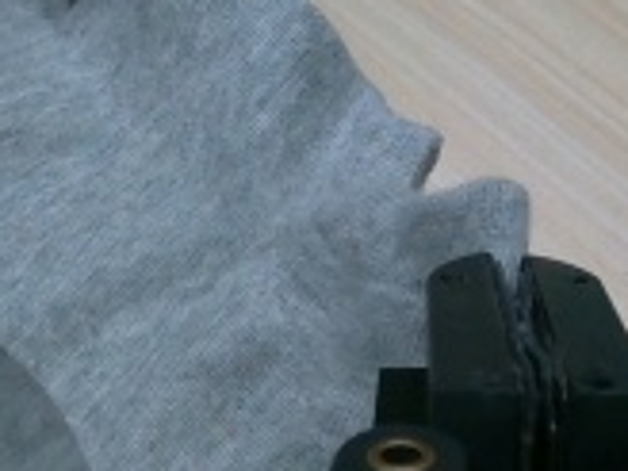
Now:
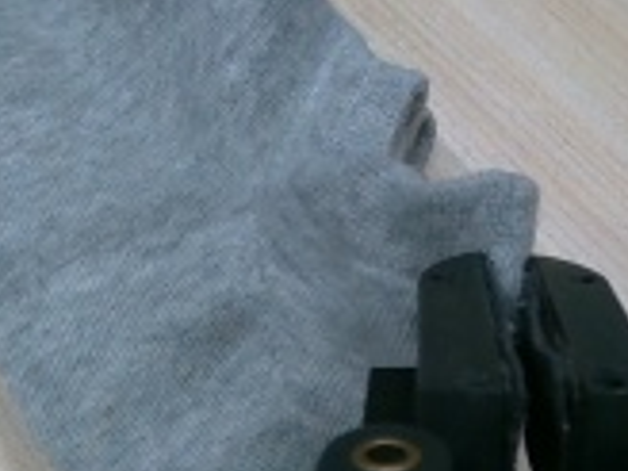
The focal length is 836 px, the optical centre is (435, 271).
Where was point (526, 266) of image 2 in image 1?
on the gripper
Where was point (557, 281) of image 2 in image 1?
on the gripper
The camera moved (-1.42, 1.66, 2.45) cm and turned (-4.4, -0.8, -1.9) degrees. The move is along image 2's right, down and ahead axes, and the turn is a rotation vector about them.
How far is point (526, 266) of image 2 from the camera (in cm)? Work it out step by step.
Same point in image 1: it moves with the camera, so can't triangulate
Depth by eye ≈ 9.8 cm
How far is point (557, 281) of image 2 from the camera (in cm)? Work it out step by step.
Same point in image 1: it moves with the camera, so can't triangulate
Depth by eye ≈ 9.2 cm
